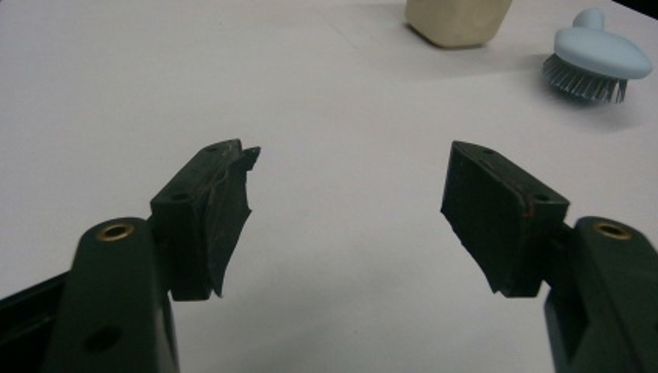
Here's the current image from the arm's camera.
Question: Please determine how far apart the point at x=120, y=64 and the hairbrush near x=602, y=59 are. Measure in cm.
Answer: 36.9 centimeters

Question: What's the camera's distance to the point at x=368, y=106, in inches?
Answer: 9.8 inches

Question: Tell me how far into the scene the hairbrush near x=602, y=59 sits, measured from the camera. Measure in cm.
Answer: 26.2 centimeters

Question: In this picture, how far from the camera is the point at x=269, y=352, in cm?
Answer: 12.5 centimeters

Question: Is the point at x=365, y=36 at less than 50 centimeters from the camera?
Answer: Yes

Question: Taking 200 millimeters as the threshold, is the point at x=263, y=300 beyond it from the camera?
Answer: No

